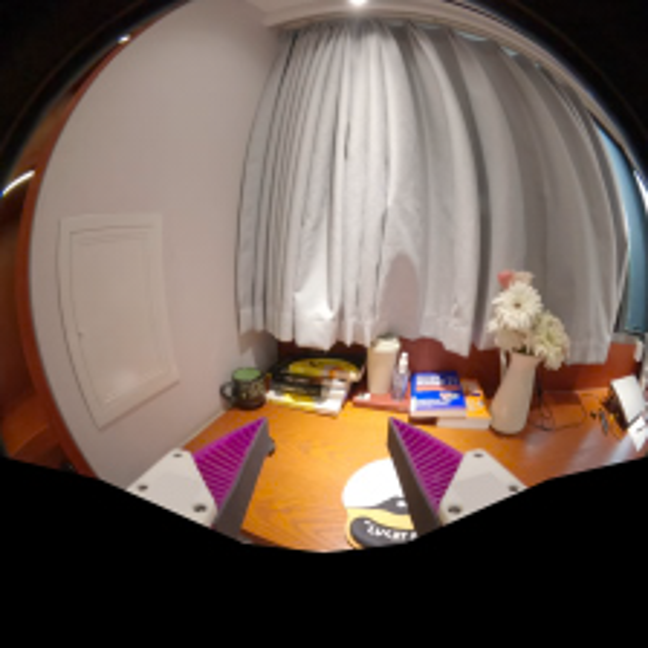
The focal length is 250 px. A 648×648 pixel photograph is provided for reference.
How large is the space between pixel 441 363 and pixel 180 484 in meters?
0.79

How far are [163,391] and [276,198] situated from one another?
0.55 metres

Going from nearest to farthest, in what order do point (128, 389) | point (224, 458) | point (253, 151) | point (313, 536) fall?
point (224, 458), point (313, 536), point (128, 389), point (253, 151)

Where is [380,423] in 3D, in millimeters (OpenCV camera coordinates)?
(142, 255, 598)

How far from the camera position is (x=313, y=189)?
557 millimetres

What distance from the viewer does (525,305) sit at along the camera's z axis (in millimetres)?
394

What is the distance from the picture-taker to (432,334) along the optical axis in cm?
69.6

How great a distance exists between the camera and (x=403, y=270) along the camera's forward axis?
1.924ft

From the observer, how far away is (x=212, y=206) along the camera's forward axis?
0.53 meters

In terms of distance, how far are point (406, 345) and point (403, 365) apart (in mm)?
145

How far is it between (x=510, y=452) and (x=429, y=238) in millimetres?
611

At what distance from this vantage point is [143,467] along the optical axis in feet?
1.17

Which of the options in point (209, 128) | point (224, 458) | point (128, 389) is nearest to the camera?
point (224, 458)

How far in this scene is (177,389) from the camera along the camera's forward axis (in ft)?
1.59

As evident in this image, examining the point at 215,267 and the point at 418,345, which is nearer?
the point at 215,267

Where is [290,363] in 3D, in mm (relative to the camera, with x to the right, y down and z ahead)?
(-107, 125, 788)

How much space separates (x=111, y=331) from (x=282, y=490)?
42.6 centimetres

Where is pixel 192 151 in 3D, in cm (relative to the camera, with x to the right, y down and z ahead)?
(-30.4, -39.4, 41.7)

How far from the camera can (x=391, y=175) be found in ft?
1.66

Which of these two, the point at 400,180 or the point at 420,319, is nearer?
the point at 400,180

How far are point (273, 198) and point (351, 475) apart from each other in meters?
0.70

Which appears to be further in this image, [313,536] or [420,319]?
[420,319]

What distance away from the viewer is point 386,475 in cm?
42.2
